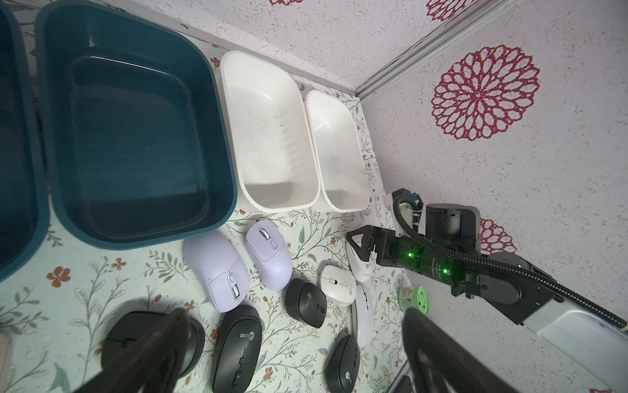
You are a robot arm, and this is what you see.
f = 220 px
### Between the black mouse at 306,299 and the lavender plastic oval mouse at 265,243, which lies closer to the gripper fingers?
The lavender plastic oval mouse.

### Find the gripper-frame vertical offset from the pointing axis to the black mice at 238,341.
0.195 m down.

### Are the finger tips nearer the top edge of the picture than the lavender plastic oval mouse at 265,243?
No.

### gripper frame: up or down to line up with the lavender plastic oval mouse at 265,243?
Down.

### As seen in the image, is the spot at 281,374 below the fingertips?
Yes.

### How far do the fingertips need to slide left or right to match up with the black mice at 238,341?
0.076 m left.

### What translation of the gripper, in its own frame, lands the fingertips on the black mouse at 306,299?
0.012 m right, 0.221 m down, 0.189 m forward.

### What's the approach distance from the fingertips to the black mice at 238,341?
0.108 m.

